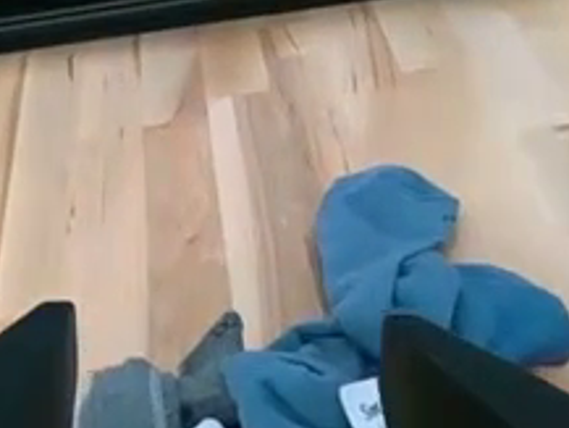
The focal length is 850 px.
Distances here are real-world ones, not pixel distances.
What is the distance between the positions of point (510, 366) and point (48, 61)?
584mm

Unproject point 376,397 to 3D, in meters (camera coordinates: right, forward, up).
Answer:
(0.035, 0.346, -0.072)

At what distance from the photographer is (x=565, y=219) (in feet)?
1.585

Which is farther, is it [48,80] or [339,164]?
[48,80]

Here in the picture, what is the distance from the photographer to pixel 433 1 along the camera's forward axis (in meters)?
0.650

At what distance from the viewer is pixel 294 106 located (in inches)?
22.34

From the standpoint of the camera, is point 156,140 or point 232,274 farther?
point 156,140

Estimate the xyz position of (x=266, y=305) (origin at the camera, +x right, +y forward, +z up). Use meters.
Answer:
(-0.011, 0.446, -0.048)

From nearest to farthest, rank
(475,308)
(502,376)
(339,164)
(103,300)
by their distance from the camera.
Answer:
(502,376) < (475,308) < (103,300) < (339,164)

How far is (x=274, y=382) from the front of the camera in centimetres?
32.9

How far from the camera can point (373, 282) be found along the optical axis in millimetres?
387

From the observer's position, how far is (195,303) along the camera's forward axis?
44.9cm

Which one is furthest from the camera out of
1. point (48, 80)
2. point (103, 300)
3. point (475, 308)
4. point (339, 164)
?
point (48, 80)

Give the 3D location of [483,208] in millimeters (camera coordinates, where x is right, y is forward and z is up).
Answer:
(107, 491, 3)

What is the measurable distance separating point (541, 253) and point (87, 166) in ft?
0.888

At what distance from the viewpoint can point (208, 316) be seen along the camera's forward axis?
44.3 cm

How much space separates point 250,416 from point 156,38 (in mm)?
387

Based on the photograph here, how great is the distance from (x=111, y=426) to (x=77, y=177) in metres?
0.227

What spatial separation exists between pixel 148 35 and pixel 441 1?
0.220m

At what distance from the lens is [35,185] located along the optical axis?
0.523m

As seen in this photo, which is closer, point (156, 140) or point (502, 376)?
point (502, 376)

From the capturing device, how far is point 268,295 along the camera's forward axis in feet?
1.482

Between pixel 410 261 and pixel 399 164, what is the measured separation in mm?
144
